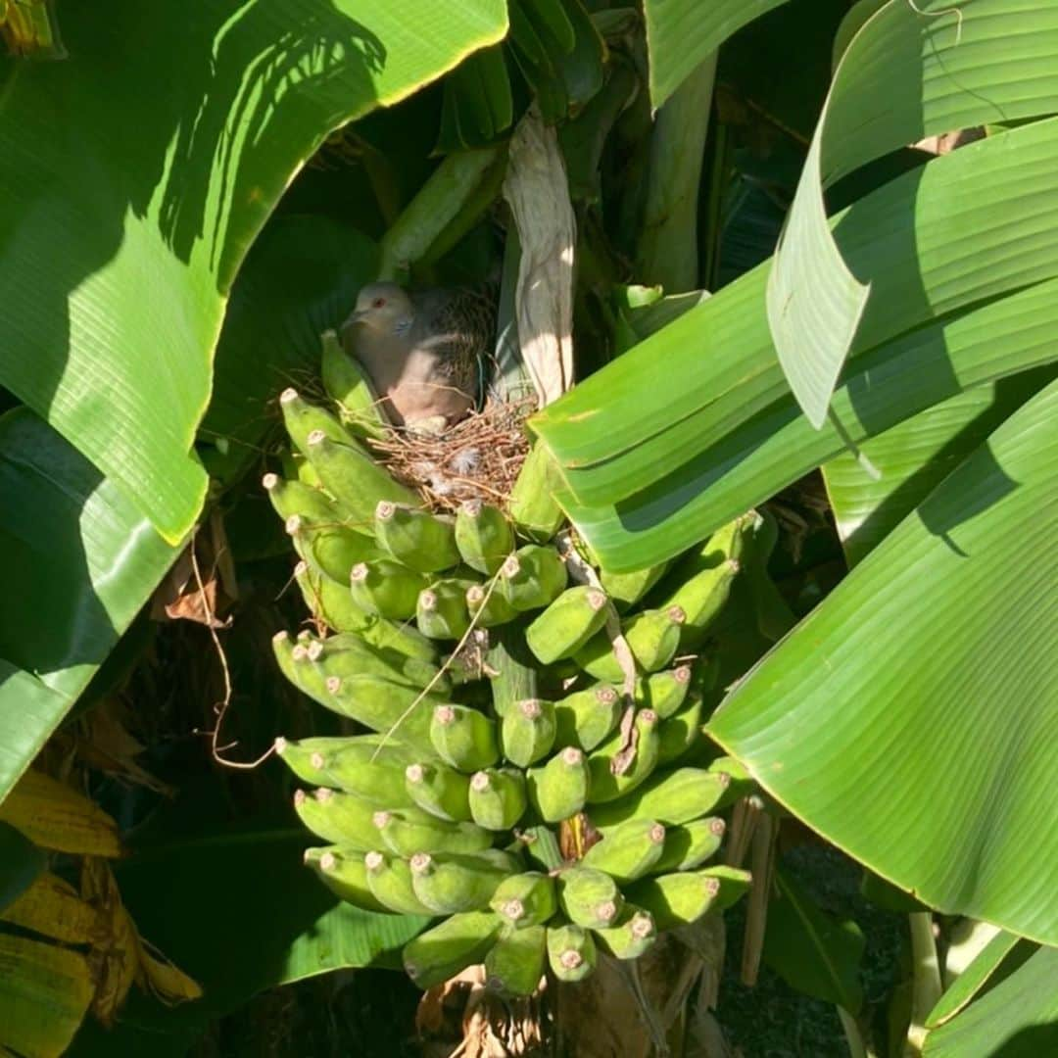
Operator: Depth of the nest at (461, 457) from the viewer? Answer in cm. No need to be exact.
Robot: 237 cm.
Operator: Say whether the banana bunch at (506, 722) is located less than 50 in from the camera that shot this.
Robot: No.
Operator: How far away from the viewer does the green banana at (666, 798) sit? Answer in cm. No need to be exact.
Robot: 236 cm.
